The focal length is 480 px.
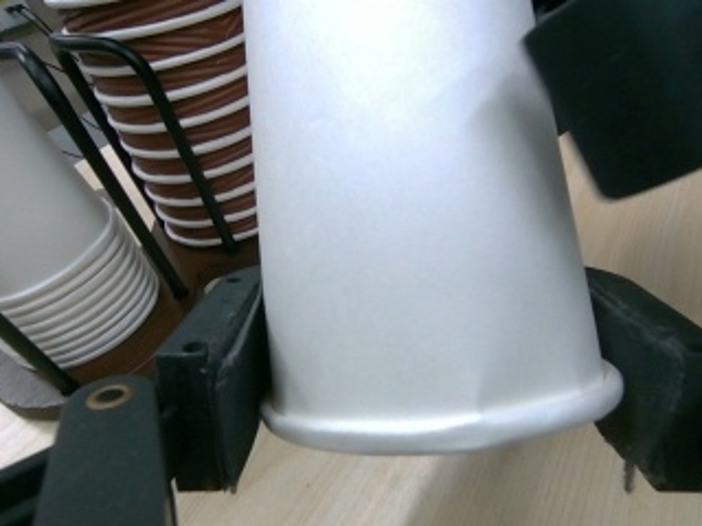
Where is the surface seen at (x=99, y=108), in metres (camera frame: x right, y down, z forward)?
(-0.129, -0.080, 0.251)

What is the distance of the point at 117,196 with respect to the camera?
208mm

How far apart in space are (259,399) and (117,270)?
0.569 feet

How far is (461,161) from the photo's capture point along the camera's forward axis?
62 mm

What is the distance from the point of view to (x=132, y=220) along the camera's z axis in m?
0.217

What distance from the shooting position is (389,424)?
0.061 meters

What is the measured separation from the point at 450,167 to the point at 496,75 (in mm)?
15

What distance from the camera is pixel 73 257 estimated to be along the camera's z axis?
206 millimetres

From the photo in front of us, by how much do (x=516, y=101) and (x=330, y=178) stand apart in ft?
0.094

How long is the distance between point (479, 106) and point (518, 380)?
37 mm

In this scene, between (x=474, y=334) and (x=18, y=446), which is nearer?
(x=474, y=334)

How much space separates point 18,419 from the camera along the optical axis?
0.743 ft

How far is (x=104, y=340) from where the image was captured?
22.5 cm

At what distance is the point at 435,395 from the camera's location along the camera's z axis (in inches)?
2.37

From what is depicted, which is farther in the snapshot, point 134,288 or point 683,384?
point 134,288

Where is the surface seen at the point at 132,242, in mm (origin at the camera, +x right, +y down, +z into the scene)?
(-107, -10, 241)

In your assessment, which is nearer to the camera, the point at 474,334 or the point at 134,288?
the point at 474,334
